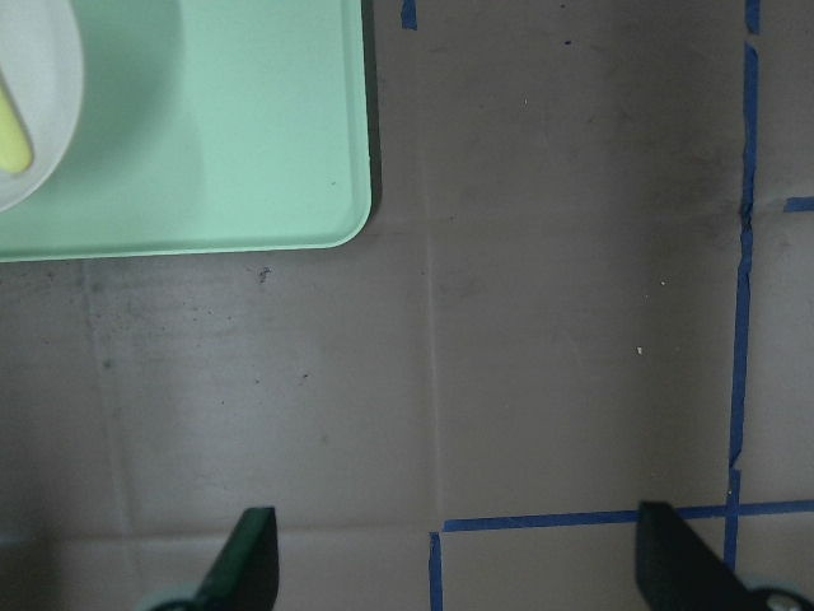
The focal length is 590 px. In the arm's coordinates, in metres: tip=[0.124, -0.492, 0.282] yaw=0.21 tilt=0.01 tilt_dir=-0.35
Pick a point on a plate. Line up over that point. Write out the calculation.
Plate: at (41, 45)
Going straight down, the gripper lands at: (426, 343)
Gap right in the image: about -0.259 m
Gap up in the image: about 0.216 m
Image right, in the arm's axes = (cos(yaw), sin(yaw)) = (cos(0.21), sin(0.21)) = (0.978, 0.208)
Image up, in the arm's axes = (-sin(yaw), cos(yaw)) = (-0.208, 0.978)
Move = gap right * image right + gap up * image up = -0.259 * (0.978, 0.208) + 0.216 * (-0.208, 0.978) = (-0.298, 0.157) m
Target = tip + move = (0.124, -0.492) + (-0.298, 0.157) = (-0.174, -0.335) m
Distance to move = sqrt((-0.298)^2 + 0.157^2) = 0.337 m
Lined up before the move (within 0.02 m)? 0.337 >= 0.02, so no
